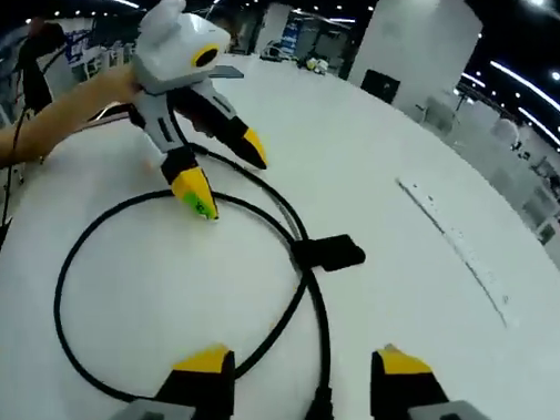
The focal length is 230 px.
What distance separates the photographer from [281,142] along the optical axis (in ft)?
1.17

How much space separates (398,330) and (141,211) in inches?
10.16

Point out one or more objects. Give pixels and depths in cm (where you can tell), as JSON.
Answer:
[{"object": "cable", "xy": [73, 248]}, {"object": "Velcro strap", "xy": [328, 254], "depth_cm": 20.3}]

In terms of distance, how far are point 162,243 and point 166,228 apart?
0.02m

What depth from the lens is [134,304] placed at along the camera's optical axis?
136 mm

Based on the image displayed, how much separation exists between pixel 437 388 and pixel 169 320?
158 millimetres

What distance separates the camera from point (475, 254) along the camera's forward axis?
25.1 cm

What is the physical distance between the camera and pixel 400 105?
234.1cm

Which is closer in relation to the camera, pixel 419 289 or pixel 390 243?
pixel 419 289

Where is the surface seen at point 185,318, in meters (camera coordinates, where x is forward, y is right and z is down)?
(0.138, -0.066, 0.072)

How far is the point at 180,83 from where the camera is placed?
183mm

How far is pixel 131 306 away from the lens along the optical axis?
13.4cm

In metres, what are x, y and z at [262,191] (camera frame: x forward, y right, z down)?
(0.256, -0.020, -0.021)

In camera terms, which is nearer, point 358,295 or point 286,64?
point 358,295

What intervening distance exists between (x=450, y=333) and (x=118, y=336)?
0.914 feet

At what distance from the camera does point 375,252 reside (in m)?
0.22

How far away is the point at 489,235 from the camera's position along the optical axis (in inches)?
12.02

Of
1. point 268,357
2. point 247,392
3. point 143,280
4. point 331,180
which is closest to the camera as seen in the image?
point 247,392
